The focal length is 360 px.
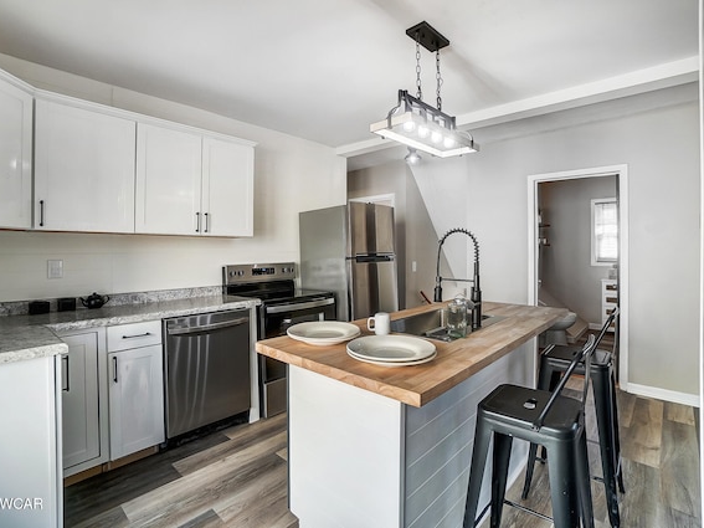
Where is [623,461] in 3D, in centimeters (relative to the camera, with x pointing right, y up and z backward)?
(172, -125, -234)

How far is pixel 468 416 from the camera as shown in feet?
5.61

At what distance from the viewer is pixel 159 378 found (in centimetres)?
239

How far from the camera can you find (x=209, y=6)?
1.85 m

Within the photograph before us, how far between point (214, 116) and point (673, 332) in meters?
4.57

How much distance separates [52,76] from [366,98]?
2229 millimetres

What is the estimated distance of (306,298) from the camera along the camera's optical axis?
3.26m

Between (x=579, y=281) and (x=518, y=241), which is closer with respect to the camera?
(x=518, y=241)

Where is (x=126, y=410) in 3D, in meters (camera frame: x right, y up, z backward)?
(-1.41, -0.92, -2.24)

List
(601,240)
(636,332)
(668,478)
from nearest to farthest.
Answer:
1. (668,478)
2. (636,332)
3. (601,240)

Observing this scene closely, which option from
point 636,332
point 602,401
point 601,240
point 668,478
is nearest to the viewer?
point 602,401

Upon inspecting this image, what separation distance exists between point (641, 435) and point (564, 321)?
36.1 inches

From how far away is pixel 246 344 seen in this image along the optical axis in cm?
284

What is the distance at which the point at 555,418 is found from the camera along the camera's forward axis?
1378 millimetres

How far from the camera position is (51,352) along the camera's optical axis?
4.93 feet

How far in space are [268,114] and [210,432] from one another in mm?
2720

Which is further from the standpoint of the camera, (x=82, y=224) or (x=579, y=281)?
(x=579, y=281)

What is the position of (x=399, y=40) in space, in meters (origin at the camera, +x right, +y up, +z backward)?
(0.28, 1.33, -2.17)

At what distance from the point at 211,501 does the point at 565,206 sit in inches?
232

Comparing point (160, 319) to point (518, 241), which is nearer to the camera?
point (160, 319)

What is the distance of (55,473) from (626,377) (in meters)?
4.35

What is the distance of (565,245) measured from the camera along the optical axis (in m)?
5.75

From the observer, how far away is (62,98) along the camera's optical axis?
218 centimetres
